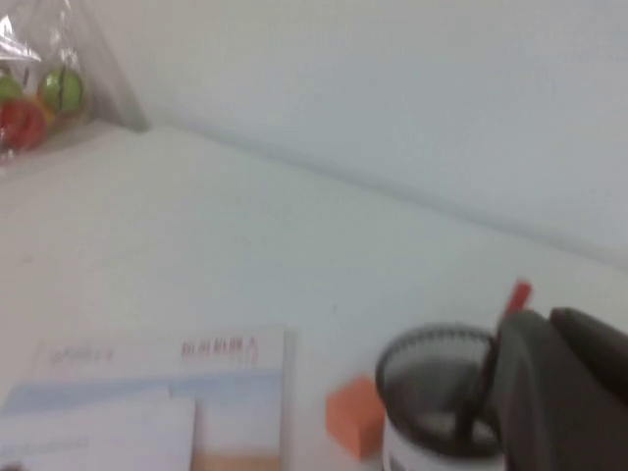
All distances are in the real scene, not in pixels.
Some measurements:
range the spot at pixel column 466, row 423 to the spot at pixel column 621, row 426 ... 0.241 m
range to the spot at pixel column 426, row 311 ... 0.525 m
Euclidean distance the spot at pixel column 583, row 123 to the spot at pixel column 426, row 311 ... 0.219 m
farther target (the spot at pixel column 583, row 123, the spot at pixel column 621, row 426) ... the spot at pixel column 583, row 123
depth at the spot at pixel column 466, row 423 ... 0.299 m
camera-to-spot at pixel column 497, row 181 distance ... 0.622 m
